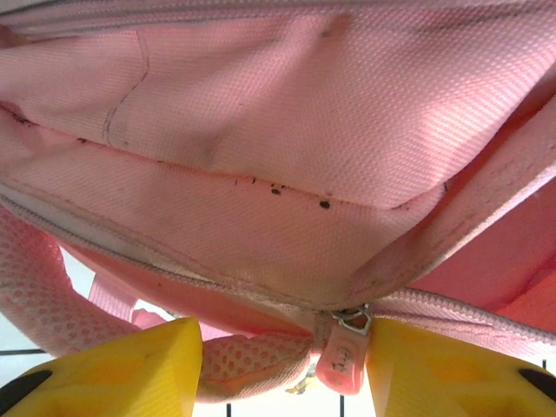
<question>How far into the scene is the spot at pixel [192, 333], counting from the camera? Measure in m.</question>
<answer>0.085 metres</answer>
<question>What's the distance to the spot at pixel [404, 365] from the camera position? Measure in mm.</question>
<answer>69 millimetres</answer>
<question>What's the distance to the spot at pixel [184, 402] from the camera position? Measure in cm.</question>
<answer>7.9 centimetres</answer>
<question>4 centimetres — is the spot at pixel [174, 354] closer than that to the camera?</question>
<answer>no</answer>
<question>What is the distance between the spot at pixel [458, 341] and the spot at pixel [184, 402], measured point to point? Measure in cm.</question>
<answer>6.4 centimetres</answer>
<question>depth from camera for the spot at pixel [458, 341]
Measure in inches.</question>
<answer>3.0 inches</answer>
